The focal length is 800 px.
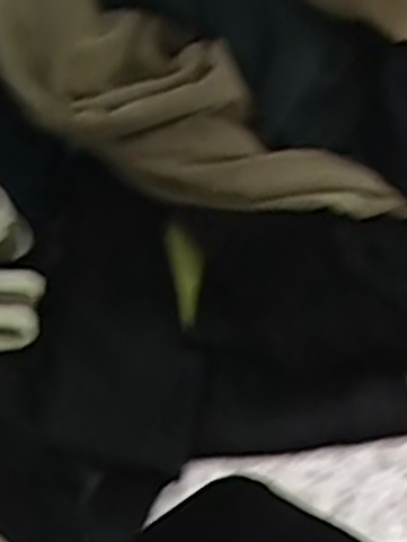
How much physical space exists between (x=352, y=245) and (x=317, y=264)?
32 millimetres

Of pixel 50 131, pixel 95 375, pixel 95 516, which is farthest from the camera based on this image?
pixel 50 131

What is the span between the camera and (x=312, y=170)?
0.662m

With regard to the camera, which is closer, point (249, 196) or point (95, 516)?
point (95, 516)

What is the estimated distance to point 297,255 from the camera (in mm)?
645

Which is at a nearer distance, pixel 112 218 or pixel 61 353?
pixel 61 353

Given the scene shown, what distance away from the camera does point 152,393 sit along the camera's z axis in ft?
1.895

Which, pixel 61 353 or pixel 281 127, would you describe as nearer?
pixel 61 353

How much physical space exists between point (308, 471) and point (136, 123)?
0.986 feet

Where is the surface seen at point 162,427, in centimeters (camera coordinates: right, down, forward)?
(-2.9, 11.2, 56.7)

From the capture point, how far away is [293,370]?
612 millimetres

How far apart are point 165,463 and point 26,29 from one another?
1.213 feet

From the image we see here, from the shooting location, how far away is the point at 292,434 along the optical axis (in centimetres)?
58.1

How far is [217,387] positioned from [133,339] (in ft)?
0.240

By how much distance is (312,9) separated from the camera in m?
0.682

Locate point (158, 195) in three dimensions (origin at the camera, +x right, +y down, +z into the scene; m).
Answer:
(-0.037, -0.060, 0.661)

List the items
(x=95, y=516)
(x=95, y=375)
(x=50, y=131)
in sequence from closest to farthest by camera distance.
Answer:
(x=95, y=516) < (x=95, y=375) < (x=50, y=131)

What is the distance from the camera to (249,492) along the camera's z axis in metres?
0.479

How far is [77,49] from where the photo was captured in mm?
658

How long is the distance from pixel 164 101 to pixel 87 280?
155mm

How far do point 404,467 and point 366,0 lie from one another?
36.0 cm

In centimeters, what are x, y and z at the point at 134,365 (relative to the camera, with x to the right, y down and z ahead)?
(-5.1, 7.1, 59.3)

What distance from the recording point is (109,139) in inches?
25.45
